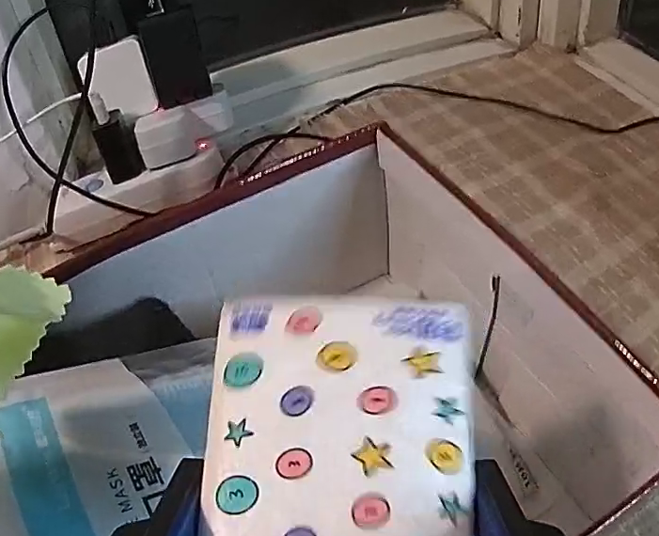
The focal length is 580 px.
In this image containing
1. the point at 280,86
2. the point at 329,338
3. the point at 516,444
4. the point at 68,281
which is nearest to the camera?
the point at 329,338

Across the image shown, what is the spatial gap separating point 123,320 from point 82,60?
0.205m

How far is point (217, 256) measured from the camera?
256 millimetres

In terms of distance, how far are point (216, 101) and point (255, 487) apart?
0.331 meters

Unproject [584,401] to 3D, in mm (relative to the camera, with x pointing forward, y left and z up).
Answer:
(192, -93, -47)

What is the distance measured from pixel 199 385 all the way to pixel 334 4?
385 millimetres

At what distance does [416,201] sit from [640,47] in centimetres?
36.7

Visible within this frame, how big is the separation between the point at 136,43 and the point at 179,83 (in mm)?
40

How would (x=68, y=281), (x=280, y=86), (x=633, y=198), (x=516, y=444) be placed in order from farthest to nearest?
(x=280, y=86), (x=633, y=198), (x=516, y=444), (x=68, y=281)

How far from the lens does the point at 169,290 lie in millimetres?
255

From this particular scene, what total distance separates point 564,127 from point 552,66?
0.099 metres

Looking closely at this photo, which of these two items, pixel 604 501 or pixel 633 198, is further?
pixel 633 198

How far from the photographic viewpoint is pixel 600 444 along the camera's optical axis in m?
0.191

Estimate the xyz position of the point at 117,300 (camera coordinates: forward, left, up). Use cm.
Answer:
(24.3, 9.3, -1.3)

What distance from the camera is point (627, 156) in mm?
386

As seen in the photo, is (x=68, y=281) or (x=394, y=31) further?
(x=394, y=31)

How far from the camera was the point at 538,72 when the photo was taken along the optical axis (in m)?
0.473

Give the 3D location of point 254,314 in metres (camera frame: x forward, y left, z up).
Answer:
(0.122, 0.016, -0.010)

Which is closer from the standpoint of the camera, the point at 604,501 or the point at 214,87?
the point at 604,501

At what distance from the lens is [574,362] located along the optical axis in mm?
190

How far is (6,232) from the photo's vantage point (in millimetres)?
384

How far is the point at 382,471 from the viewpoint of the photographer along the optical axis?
0.100 metres

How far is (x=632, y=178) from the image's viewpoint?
370mm
